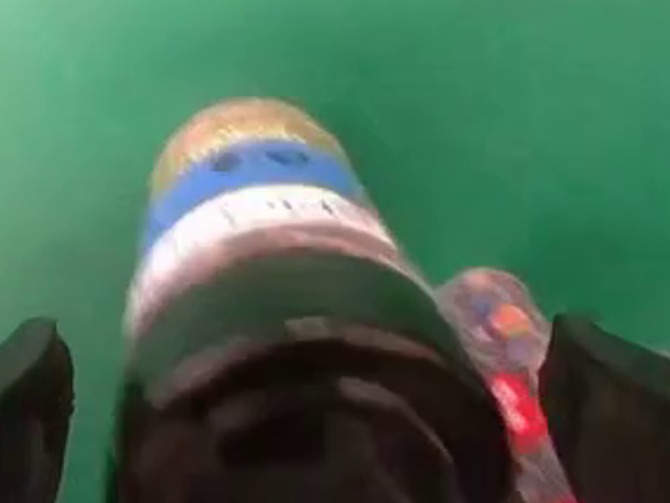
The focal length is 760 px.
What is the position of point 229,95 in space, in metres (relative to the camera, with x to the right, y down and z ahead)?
(-0.025, -0.036, 0.172)

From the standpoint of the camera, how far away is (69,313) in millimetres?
191

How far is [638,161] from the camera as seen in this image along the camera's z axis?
193 millimetres

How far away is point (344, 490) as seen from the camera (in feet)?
0.28

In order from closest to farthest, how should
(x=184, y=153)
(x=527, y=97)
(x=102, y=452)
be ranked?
(x=184, y=153) < (x=527, y=97) < (x=102, y=452)

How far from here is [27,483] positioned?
0.08 metres

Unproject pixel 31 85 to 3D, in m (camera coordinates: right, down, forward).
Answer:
(-0.069, -0.038, 0.165)

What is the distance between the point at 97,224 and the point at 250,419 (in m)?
0.12

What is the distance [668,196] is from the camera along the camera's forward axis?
0.20 metres

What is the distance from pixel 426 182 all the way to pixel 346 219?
0.263 feet

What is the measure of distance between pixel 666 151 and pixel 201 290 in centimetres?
14.1

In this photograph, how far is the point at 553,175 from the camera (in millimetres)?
192

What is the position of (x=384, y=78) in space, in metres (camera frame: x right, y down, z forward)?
(0.011, -0.040, 0.176)

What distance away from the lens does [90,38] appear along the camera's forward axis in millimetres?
163

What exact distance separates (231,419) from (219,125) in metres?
0.09

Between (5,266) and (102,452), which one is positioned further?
(102,452)

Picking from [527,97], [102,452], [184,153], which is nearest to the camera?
[184,153]

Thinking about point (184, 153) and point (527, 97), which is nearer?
point (184, 153)

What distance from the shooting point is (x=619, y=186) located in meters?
0.20

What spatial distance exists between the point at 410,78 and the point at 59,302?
0.338 ft

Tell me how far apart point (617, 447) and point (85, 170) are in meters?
0.13

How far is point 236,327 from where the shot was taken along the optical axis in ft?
0.27

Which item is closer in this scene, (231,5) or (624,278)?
(231,5)
